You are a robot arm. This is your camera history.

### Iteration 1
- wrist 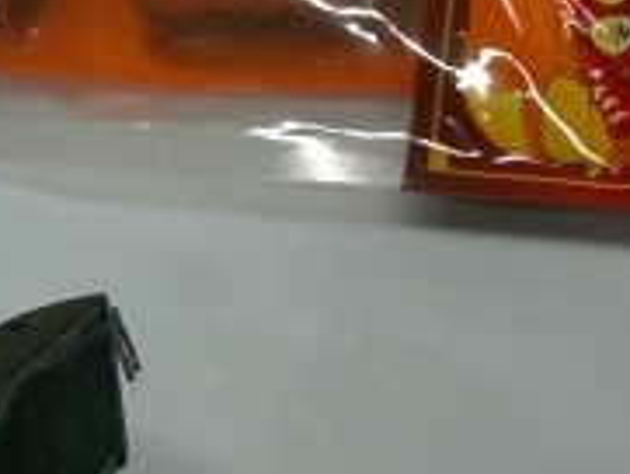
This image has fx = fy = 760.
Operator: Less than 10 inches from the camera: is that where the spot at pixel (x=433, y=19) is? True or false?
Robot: true
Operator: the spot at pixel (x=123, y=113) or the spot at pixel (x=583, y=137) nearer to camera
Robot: the spot at pixel (x=583, y=137)
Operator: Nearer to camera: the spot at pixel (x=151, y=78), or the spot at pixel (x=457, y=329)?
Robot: the spot at pixel (x=457, y=329)

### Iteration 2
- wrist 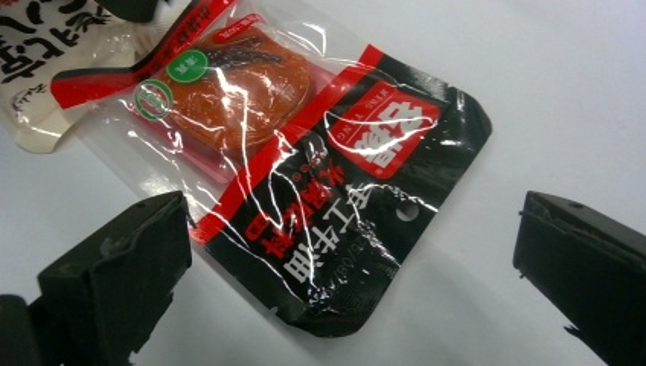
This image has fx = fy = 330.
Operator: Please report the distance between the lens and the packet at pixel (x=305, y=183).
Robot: 5.0 inches

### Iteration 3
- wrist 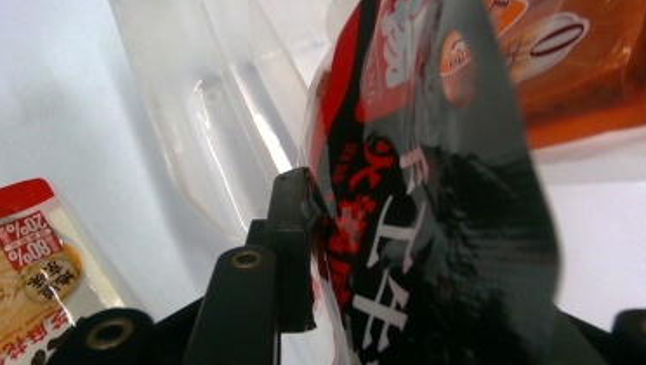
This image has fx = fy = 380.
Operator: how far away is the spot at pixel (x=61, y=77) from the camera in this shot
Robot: 9.7 inches

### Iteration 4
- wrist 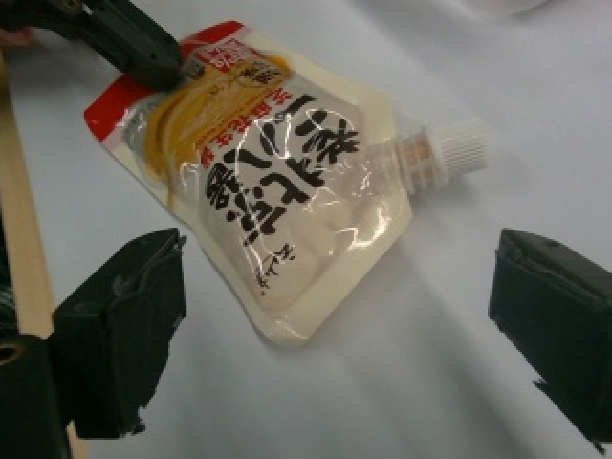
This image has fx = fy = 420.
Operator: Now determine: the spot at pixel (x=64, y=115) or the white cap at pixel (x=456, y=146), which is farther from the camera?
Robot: the spot at pixel (x=64, y=115)
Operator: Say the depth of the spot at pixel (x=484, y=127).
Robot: 6.4 inches
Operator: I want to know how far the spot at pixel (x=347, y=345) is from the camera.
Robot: 5.6 inches
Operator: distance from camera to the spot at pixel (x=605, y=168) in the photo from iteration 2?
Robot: 5.5 inches
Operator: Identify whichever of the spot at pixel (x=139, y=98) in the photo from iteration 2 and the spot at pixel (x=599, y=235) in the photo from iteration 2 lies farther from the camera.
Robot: the spot at pixel (x=139, y=98) in the photo from iteration 2
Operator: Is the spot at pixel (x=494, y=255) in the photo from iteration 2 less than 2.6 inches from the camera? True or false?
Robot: false
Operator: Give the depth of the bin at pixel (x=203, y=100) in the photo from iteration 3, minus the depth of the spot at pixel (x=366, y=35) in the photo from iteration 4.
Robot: 2.0 inches
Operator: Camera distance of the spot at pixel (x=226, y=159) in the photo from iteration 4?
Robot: 6.2 inches
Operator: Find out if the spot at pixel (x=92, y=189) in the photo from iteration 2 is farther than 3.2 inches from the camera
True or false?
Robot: true
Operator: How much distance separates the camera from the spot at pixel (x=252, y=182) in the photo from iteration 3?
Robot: 9.0 inches
